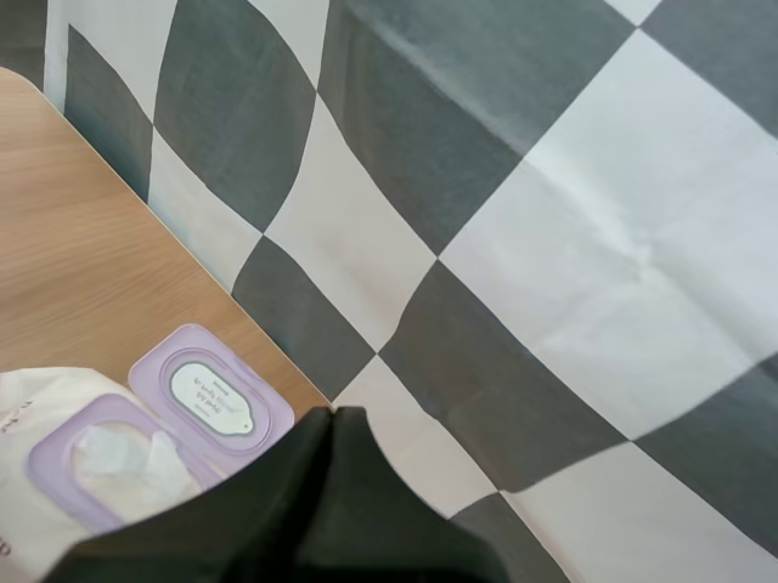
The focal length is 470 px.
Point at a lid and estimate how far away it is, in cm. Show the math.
Pixel: (192, 381)
Opposite edges: (177, 432), (244, 363)
Apparent size = sqrt((244 - 177)^2 + (432 - 363)^2) = 96 px
Real size ≈ 6.7 cm
Distance = focal length * real size / apparent size = 470 * 6.7 / 96 = 32.8 cm
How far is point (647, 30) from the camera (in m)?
0.217
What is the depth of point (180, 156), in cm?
46.0
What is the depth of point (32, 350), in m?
0.366
